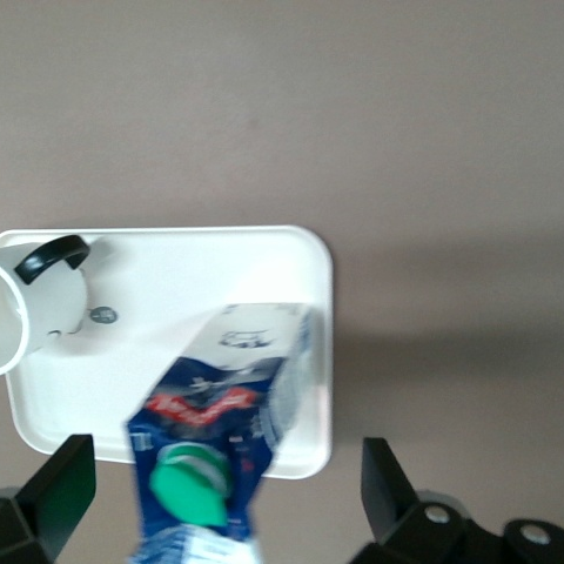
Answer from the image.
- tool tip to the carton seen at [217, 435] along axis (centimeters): 3.2
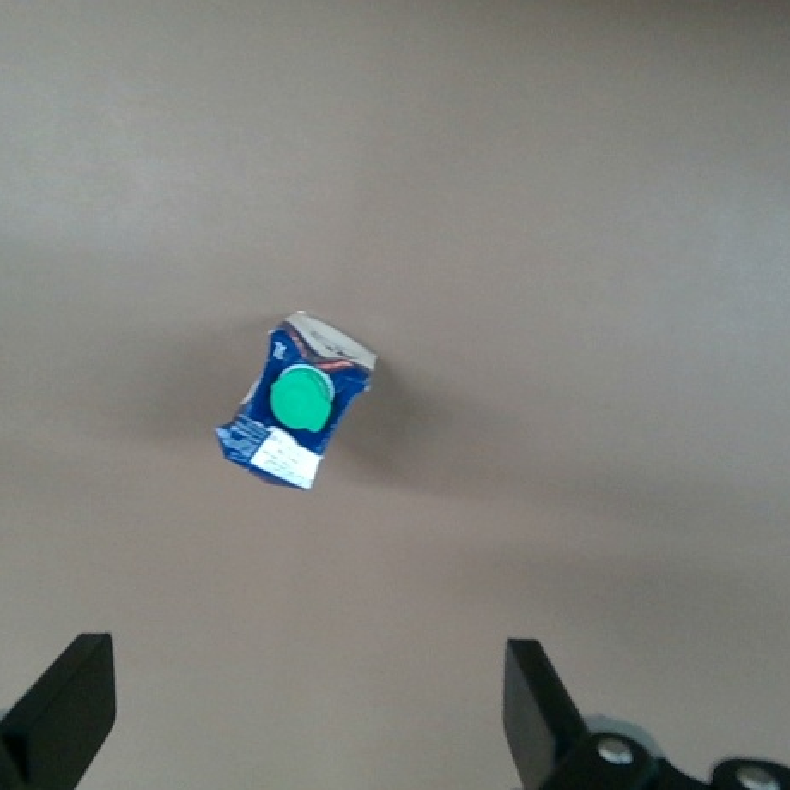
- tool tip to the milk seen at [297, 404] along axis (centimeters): 20.0
